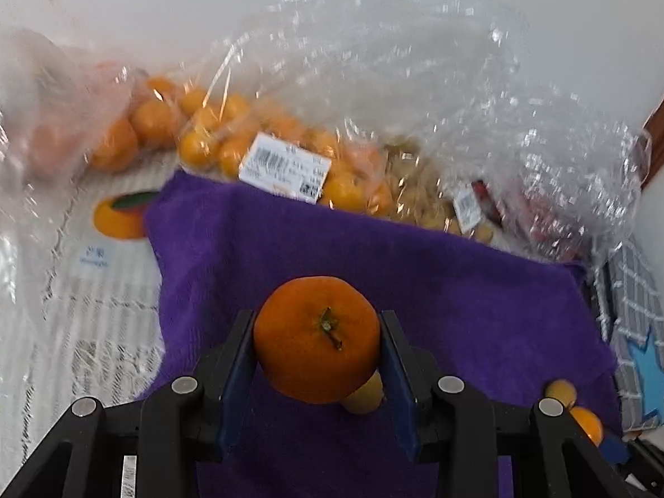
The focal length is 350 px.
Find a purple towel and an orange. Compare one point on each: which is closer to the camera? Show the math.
Purple towel: at (314, 489), depth ≈ 12.7 cm
Orange: at (317, 337), depth ≈ 9.9 cm
Comparison: 9.9 < 12.7
Closer to the camera: orange
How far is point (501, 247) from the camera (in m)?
0.277
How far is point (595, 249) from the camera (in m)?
0.292
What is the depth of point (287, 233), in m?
0.196
